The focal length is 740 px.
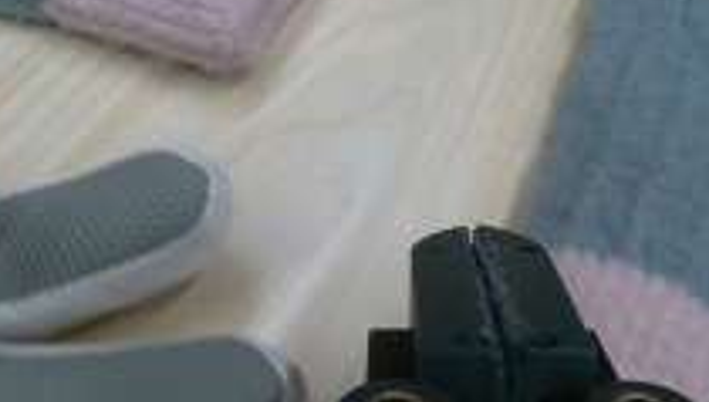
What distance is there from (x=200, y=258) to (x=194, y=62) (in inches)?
2.45

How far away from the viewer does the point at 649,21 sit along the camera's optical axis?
0.185 m

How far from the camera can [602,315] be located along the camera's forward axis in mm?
130

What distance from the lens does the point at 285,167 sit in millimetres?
168

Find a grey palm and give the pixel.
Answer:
(35, 359)

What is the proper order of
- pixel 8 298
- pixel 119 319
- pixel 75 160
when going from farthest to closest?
pixel 75 160
pixel 119 319
pixel 8 298

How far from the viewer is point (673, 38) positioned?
18.2 cm

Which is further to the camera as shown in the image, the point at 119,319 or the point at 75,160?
the point at 75,160

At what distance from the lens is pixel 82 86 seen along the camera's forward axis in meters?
0.180

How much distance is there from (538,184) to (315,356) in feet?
0.206

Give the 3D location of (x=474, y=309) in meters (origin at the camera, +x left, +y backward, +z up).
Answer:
(-0.014, -0.084, -0.013)

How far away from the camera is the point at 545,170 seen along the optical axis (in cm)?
16.5

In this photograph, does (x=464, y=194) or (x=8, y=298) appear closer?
(x=8, y=298)

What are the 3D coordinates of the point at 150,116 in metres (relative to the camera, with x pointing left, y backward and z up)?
(0.047, -0.176, 0.019)

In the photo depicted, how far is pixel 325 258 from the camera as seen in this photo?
15.7 cm

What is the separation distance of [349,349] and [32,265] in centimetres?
6.0

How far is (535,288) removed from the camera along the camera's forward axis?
8.7cm
